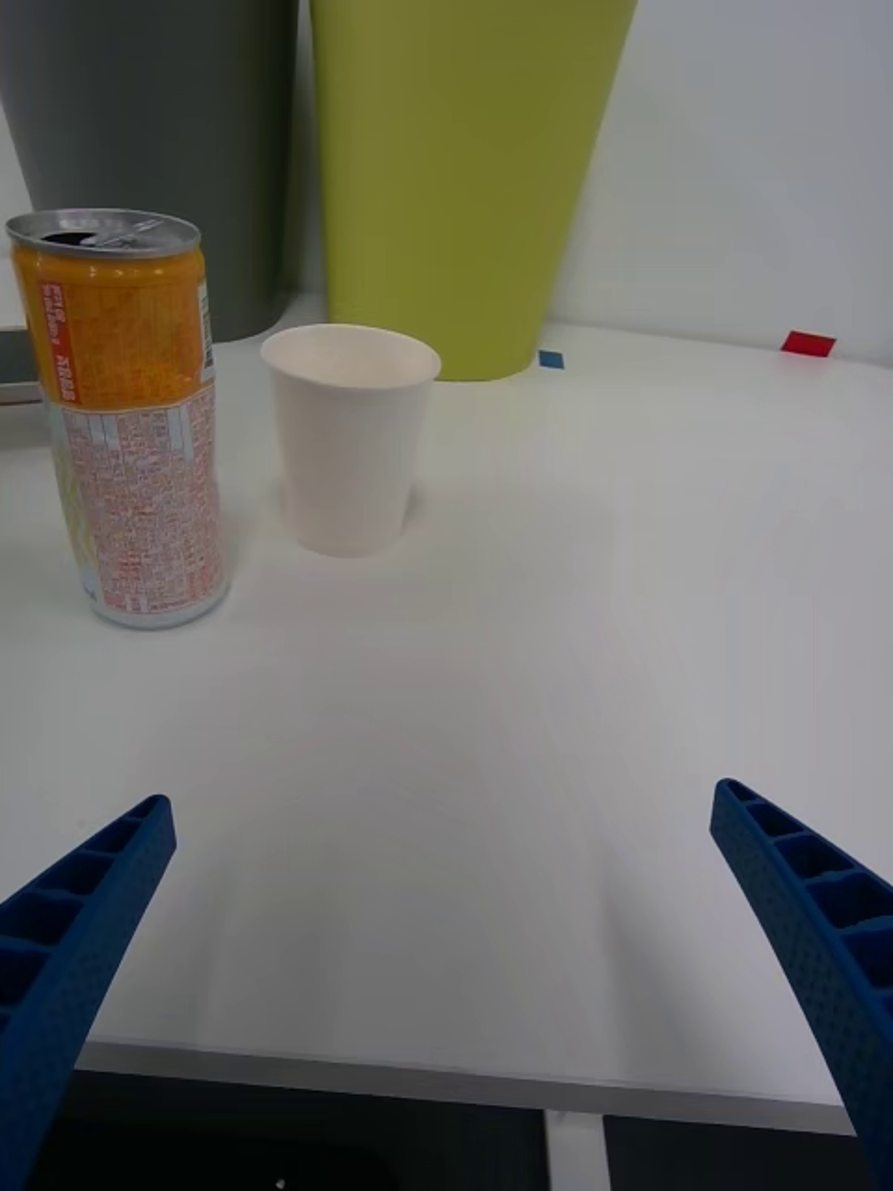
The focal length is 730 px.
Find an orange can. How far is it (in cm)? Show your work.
Pixel: (123, 421)
Edges: (100, 209), (160, 627)
Size in pixels = √((160 − 100)² + (627 − 209)²) = 422 px
Physical size ≈ 13.8 cm
Distance = focal length × physical size / size in pixels = 730 × 13.8 / 422 = 23.9 cm
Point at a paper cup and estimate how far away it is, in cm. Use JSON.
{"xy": [350, 436], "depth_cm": 27.9}
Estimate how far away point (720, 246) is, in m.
0.608
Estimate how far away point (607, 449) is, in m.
0.446
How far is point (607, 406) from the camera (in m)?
0.502
